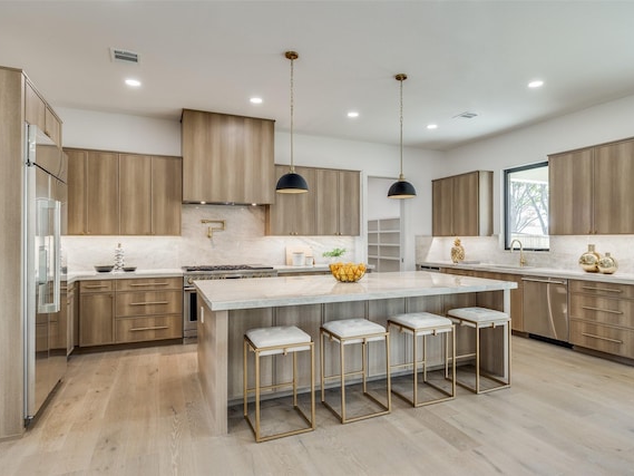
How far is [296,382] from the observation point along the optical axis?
10.6ft

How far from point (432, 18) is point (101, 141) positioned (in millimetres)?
4293

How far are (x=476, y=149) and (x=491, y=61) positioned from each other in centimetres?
319

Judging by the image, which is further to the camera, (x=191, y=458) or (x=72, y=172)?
(x=72, y=172)

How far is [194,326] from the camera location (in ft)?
16.5

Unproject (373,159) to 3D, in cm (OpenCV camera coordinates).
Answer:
(97, -132, 671)

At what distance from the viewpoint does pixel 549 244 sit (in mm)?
5345

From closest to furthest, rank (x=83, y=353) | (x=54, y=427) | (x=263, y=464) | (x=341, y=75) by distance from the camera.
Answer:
(x=263, y=464) < (x=54, y=427) < (x=341, y=75) < (x=83, y=353)

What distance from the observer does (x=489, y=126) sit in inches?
223

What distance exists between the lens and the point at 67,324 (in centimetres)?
391

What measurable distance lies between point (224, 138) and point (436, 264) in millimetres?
3786

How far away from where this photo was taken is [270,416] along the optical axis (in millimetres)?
2931

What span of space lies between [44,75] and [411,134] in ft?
15.3

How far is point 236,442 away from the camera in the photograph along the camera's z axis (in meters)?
2.57

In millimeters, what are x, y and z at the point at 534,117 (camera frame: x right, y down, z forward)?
(2891, -1600, 5193)

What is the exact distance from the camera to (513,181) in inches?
238

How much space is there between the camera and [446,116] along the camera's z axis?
523cm

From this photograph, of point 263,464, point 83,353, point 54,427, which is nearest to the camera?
point 263,464

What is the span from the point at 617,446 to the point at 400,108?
3.92m

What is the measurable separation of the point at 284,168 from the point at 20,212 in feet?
11.6

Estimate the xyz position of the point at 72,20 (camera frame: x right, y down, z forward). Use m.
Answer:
(-1.81, -1.62, 3.05)

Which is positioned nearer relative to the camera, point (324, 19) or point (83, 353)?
point (324, 19)

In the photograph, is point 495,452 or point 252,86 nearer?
point 495,452
